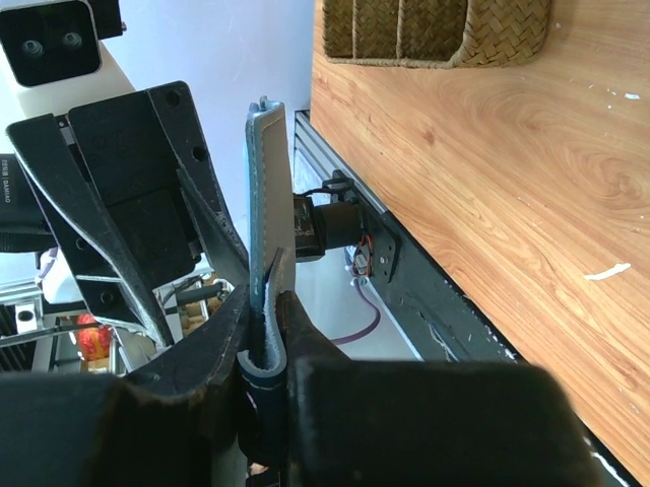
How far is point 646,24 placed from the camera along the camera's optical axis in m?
0.246

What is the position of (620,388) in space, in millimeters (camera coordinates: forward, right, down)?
(299, 189, 93)

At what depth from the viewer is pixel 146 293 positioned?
6.50 inches

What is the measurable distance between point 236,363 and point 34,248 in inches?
10.31

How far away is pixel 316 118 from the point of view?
28.62 inches

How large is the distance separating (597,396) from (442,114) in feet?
0.853

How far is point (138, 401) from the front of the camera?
0.132 feet

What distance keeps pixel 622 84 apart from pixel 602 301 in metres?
0.134

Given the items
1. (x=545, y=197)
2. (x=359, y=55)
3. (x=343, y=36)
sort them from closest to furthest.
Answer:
(x=545, y=197), (x=359, y=55), (x=343, y=36)

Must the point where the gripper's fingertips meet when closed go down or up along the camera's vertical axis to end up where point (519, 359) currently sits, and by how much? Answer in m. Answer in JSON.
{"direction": "down", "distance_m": 0.081}

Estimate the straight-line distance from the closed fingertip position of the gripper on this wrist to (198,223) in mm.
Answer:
80

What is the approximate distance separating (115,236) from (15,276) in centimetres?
81.1

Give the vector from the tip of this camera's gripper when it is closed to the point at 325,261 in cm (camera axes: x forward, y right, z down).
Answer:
(66.2, 1.9, 1.5)

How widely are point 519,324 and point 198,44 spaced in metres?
0.608

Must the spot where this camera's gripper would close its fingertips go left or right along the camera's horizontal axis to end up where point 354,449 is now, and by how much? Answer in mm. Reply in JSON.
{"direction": "right", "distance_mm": 22}

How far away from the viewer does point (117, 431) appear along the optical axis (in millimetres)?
40

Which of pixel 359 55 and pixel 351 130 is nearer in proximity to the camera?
pixel 359 55

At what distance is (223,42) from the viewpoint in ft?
2.254

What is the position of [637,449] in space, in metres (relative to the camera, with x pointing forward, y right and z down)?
(0.295, 0.197, 0.131)

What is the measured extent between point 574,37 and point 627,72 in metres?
0.043

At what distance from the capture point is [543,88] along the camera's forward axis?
1.019 ft

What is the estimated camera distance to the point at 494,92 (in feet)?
1.158

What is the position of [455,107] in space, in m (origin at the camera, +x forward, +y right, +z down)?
(0.400, 0.115, -0.122)

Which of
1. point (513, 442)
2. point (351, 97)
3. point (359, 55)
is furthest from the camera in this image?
point (351, 97)

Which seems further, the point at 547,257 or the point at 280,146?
the point at 547,257

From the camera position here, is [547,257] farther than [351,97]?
No

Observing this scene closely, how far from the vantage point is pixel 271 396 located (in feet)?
0.265
